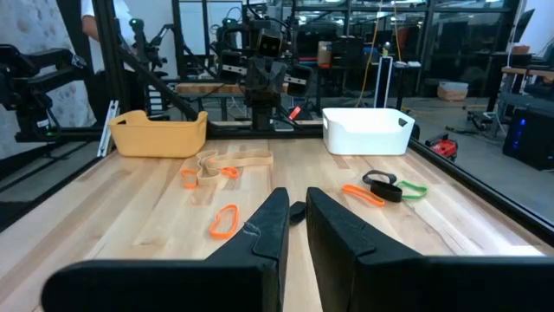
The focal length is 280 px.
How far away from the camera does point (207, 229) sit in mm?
389

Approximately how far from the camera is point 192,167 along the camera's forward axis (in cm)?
58.0

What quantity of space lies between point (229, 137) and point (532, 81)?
4113 mm

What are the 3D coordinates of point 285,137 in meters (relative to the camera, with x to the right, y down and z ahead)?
(0.028, -0.049, 0.761)

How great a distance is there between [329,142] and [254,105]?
0.222 m

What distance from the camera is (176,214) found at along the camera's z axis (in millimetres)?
421

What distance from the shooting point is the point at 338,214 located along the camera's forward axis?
81 millimetres

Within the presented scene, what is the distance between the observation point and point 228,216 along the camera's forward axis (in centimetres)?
41.9

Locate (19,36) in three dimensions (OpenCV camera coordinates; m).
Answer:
(-2.128, -0.989, 2.318)

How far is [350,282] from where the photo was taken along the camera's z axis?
0.210 ft

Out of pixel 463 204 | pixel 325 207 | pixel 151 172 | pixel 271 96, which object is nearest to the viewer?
pixel 325 207

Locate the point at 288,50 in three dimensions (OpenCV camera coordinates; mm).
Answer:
(30, -222, 592)

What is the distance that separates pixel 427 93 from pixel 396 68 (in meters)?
1.502

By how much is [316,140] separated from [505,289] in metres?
0.713

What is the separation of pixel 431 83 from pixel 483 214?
506.9 centimetres

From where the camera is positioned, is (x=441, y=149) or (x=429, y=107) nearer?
(x=441, y=149)

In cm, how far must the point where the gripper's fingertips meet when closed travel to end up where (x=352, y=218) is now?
3.3

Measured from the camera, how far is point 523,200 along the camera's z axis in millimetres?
2081

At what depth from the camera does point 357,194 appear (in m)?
0.474

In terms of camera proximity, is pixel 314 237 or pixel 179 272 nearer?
pixel 179 272

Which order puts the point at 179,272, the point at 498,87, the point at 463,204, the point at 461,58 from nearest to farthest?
1. the point at 179,272
2. the point at 463,204
3. the point at 498,87
4. the point at 461,58

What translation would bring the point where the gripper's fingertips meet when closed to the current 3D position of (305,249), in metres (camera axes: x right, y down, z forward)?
(0.029, 0.099, 0.243)

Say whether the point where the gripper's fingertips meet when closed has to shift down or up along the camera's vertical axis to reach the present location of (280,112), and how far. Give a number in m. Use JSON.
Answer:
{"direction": "up", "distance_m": 0.137}

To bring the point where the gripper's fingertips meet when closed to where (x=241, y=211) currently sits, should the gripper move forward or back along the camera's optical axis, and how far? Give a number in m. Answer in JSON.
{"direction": "forward", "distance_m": 0.322}

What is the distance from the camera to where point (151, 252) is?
1.130 feet

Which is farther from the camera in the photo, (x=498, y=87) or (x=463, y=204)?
(x=498, y=87)

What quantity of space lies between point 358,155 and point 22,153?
2.882 m
